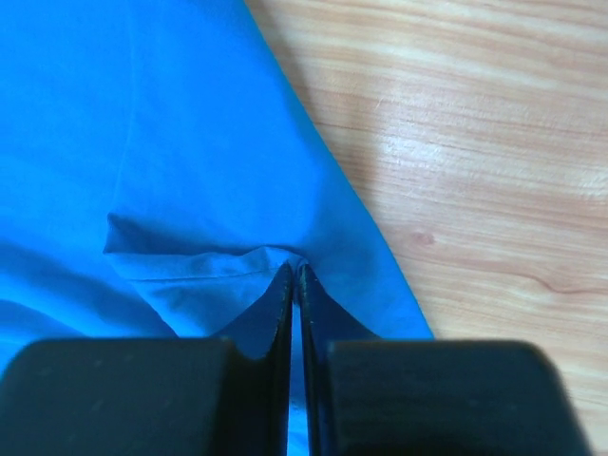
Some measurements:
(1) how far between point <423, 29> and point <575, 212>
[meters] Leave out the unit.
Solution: 0.086
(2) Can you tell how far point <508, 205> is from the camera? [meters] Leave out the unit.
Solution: 0.135
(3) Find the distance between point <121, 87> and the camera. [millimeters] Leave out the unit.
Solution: 128
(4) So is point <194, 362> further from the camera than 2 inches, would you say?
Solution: No.
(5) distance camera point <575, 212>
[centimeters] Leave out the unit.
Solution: 13.3
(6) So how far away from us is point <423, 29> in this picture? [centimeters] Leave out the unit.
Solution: 11.5
